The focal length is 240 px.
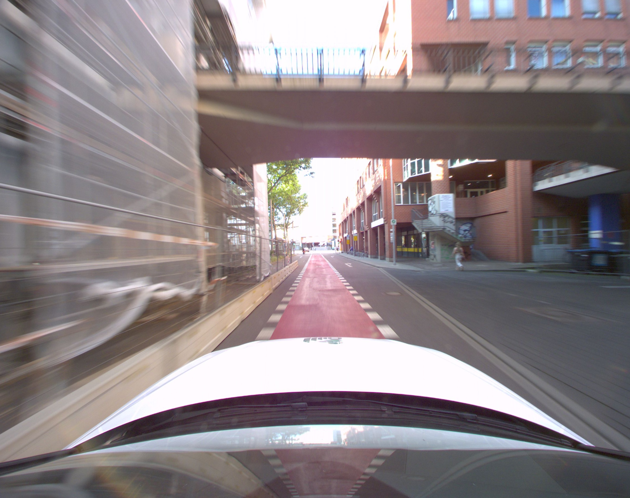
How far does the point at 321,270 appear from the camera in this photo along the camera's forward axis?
54.0 feet

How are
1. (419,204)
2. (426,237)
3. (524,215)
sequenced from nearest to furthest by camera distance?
(524,215) < (419,204) < (426,237)

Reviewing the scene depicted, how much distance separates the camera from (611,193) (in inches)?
557

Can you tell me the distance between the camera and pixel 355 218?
37615mm

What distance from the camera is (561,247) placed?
16009mm

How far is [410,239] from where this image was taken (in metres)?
30.0

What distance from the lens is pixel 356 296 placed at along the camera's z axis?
24.7ft

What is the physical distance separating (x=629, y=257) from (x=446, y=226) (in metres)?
8.31

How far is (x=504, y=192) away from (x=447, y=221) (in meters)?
3.96

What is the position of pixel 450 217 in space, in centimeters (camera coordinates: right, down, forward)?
(1013, -228, 1813)

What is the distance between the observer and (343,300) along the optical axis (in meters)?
6.97

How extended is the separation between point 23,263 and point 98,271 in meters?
2.22

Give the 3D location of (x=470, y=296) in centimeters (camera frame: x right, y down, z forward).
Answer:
(453, 144, 706)

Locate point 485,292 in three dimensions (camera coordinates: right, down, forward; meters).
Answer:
(5.35, 1.43, 7.62)

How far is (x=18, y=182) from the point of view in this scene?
3.74 metres

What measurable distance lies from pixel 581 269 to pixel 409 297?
12328mm

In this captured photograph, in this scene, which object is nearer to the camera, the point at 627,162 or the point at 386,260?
the point at 627,162

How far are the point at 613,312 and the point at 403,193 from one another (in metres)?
18.3

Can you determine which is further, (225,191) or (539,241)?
(539,241)

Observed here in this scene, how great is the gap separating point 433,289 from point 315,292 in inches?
166

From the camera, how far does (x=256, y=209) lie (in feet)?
35.5

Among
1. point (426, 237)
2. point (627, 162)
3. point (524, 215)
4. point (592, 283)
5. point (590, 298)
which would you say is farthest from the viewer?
point (426, 237)

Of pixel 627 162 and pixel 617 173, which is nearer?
pixel 627 162
